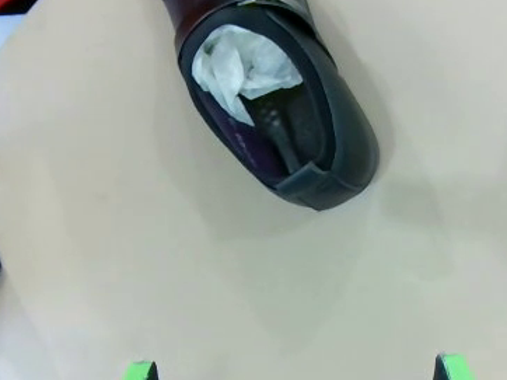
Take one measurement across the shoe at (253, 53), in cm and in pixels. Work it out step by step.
Physical span ≈ 8.6 cm
Endpoints: (188, 86), (314, 23)
Span in the image = √((314 - 188)² + (86 - 23)²) = 141 px
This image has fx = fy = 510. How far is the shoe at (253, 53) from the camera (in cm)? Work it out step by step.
Depth = focal length × physical span / span in the image = 510 × 8.6 / 141 = 31.1 cm
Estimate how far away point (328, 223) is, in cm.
36.8
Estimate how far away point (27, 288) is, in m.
0.50
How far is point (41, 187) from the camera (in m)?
0.47
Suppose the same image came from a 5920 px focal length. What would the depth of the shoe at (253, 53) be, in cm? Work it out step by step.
Depth = focal length × physical span / span in the image = 5920 × 8.6 / 141 = 361.1 cm
